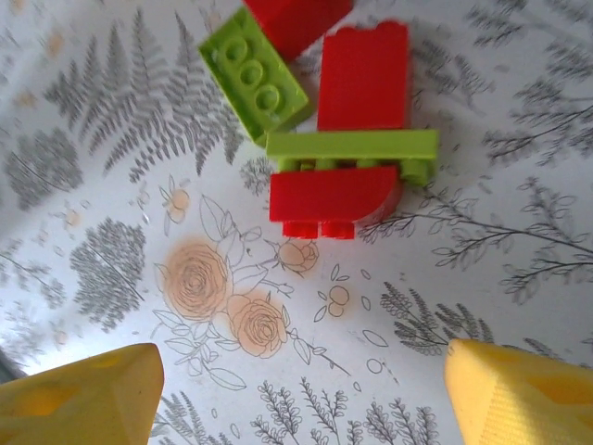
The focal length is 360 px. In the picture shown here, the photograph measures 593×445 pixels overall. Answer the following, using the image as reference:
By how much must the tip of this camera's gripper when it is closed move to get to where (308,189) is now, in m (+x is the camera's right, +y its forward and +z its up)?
(0.002, 0.041, 0.048)

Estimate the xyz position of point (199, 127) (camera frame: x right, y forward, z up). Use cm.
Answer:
(-5.3, 19.2, 5.0)

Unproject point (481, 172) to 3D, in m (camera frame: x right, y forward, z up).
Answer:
(0.072, 0.143, 0.020)

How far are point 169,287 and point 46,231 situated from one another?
0.336 ft

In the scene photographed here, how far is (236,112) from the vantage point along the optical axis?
0.168 m

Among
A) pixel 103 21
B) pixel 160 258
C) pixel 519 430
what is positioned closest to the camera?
pixel 519 430

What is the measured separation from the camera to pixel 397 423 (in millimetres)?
145

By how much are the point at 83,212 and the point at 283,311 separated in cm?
14.0

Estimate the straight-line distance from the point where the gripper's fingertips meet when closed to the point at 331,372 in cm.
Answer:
7.1

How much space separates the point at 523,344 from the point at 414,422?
5.2 cm

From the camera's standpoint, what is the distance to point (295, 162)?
0.465 feet

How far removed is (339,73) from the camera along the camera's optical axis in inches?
5.27

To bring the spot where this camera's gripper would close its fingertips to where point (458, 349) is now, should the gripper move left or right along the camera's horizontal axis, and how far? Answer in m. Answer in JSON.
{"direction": "right", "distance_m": 0.037}

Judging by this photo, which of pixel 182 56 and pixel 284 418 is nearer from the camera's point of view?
pixel 284 418

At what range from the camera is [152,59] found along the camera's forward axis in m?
0.208

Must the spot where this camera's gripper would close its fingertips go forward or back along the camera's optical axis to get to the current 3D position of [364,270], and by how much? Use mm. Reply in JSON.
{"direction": "forward", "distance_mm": 62}

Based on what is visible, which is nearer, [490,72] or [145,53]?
[490,72]

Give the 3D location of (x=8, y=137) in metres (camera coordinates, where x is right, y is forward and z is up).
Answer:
(-0.201, 0.248, 0.059)

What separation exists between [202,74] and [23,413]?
0.172 meters

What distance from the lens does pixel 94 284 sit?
8.19 inches

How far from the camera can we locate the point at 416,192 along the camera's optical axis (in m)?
0.151

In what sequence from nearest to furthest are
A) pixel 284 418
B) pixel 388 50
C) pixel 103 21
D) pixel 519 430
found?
pixel 519 430 < pixel 388 50 < pixel 284 418 < pixel 103 21

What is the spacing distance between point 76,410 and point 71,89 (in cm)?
23.2

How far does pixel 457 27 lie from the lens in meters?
0.151

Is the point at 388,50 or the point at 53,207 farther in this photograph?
the point at 53,207

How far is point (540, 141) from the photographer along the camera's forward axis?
13.7 centimetres

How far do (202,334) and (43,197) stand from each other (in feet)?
0.478
